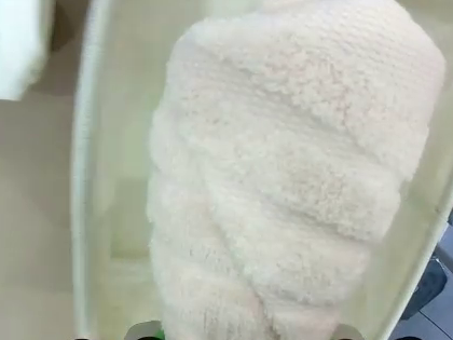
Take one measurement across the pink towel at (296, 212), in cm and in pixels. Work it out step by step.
Real span ≈ 6.0 cm
Edge pixels: (151, 171), (382, 237)
Span in the image = sqrt((382 - 151)^2 + (237 - 171)^2) = 240 px
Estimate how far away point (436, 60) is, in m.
0.084
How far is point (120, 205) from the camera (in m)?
0.295
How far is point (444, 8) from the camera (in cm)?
19.4
